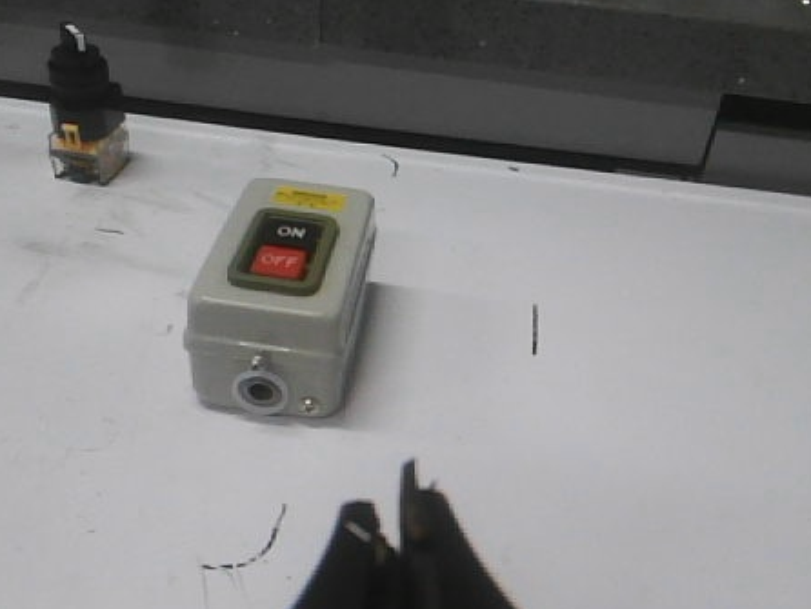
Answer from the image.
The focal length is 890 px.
From where this photo was taken, how far away is the grey switch box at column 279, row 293?
0.316 m
How far do I need to slide sideways to line up with the grey switch box?
Left by 0.040 m
